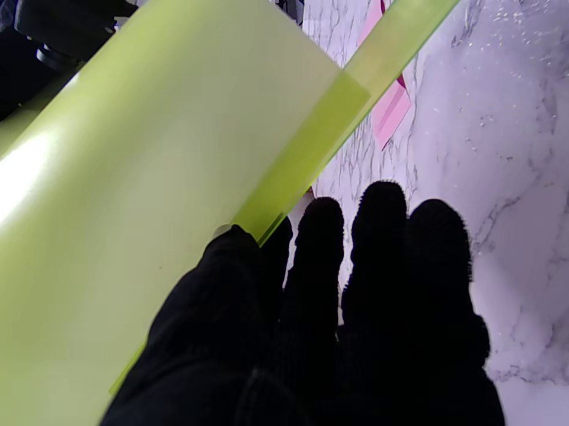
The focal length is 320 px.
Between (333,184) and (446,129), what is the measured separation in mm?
318

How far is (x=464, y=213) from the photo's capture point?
246 mm

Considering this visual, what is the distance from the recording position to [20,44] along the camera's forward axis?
184 mm

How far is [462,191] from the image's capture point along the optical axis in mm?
248

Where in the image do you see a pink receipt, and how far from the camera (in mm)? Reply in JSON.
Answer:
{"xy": [392, 107], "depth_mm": 356}

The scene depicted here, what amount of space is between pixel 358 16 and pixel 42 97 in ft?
1.281

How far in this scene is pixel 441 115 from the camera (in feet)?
0.889

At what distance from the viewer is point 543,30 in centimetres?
17.9

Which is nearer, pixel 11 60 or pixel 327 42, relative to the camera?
pixel 11 60

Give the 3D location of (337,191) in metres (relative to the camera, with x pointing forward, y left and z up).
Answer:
(0.565, -0.093, 0.036)

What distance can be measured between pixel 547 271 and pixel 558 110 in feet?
0.289

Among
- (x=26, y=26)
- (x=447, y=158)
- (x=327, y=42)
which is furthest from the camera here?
(x=327, y=42)

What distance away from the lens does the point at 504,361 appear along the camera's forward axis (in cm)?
21.0

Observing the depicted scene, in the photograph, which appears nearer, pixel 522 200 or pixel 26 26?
pixel 26 26

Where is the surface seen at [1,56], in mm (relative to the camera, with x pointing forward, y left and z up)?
(183, 157, 87)

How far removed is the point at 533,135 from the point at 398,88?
0.178 meters

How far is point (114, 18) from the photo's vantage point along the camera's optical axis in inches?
7.52

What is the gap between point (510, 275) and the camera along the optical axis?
0.671ft
